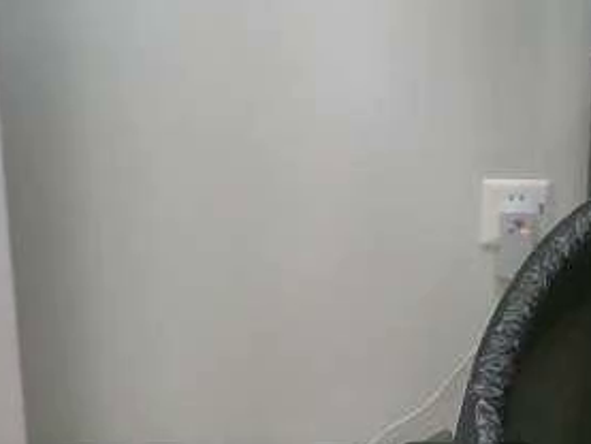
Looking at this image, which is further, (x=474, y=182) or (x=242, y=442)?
(x=242, y=442)

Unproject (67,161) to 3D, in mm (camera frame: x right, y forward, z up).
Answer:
(-280, 1107, 74)

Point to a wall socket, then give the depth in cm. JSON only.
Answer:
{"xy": [523, 199], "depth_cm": 102.4}

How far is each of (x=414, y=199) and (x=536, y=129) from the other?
0.17 meters

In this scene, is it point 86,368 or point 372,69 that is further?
point 86,368

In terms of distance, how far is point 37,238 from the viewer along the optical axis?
1130mm

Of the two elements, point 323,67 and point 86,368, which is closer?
point 323,67

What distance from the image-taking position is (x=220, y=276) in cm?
110.6

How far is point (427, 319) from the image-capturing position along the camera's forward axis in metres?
1.08

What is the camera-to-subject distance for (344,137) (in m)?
1.05

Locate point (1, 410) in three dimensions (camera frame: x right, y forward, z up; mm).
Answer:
(-280, 852, -184)

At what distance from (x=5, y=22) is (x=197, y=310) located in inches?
16.49

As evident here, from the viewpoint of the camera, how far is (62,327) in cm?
114.7

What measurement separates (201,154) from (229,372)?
28.6cm

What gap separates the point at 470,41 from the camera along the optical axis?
1013mm

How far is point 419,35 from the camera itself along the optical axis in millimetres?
1021

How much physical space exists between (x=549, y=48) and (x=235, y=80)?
38.4cm

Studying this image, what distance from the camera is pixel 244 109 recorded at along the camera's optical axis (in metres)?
1.07
